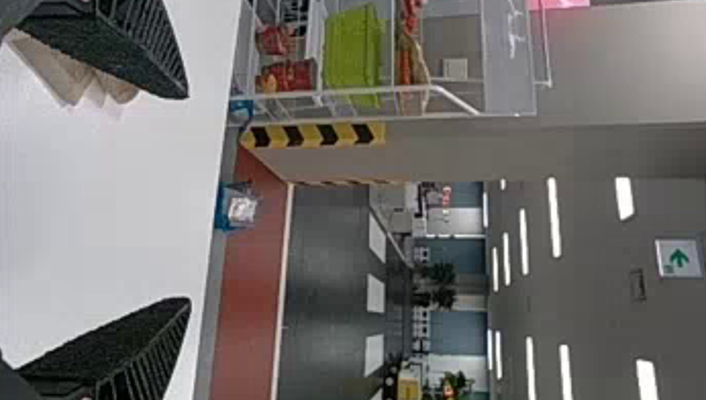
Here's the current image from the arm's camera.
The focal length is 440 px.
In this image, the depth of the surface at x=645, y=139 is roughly 2.17 m.
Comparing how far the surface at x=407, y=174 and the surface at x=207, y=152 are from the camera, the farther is the surface at x=407, y=174.
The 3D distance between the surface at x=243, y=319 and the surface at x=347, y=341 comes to 2.80 m.
